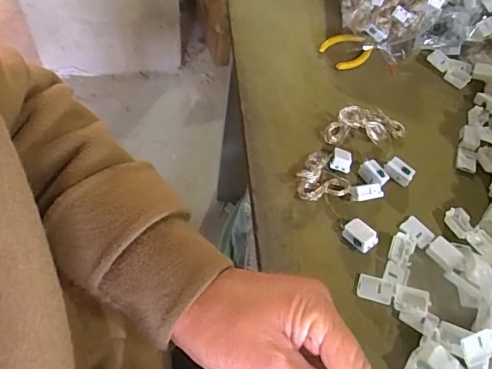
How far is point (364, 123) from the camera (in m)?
0.426
